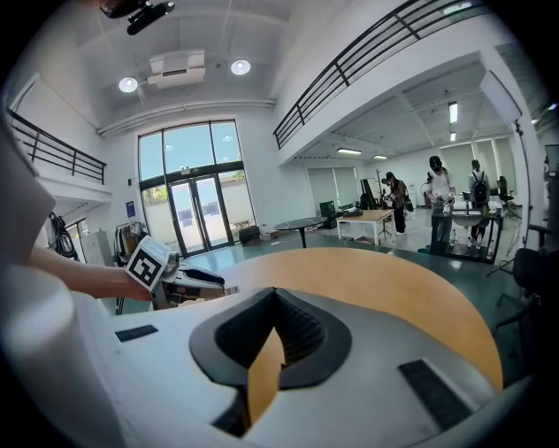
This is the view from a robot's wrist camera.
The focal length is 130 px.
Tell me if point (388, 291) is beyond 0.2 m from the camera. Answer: Yes.
